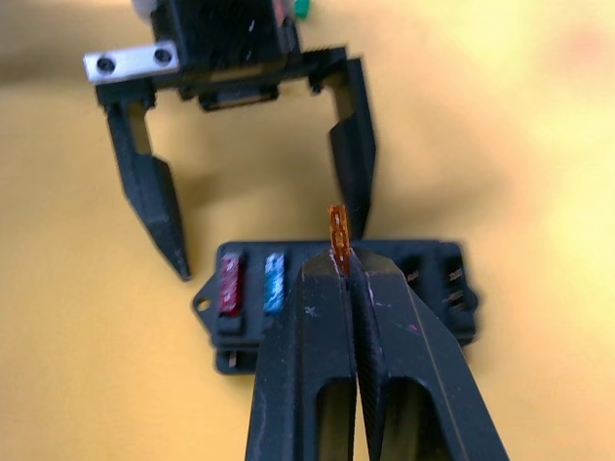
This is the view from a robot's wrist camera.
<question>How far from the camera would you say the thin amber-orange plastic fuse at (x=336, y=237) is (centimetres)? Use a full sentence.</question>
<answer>The estimated depth of the thin amber-orange plastic fuse at (x=336, y=237) from the camera is 9.7 centimetres.</answer>
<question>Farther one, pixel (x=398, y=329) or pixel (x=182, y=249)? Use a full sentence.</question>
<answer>Between pixel (x=182, y=249) and pixel (x=398, y=329), the one that lies farther from the camera is pixel (x=182, y=249).</answer>
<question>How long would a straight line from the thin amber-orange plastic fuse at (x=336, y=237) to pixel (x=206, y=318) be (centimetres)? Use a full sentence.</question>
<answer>The distance separating the thin amber-orange plastic fuse at (x=336, y=237) and pixel (x=206, y=318) is roughly 6.5 centimetres.</answer>
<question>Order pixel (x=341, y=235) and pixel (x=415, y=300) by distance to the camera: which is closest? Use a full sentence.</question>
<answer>Between pixel (x=415, y=300) and pixel (x=341, y=235), the nearer to the camera turns out to be pixel (x=415, y=300).</answer>
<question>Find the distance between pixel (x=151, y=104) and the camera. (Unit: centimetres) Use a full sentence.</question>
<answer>From where the picture was taken, pixel (x=151, y=104) is about 14.6 centimetres away.</answer>
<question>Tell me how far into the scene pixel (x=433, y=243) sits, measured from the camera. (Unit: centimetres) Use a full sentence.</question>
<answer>Judging by eye, pixel (x=433, y=243) is 14.8 centimetres from the camera.</answer>
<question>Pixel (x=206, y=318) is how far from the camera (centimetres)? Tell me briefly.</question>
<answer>In camera coordinates, pixel (x=206, y=318) has a depth of 13.6 centimetres.</answer>
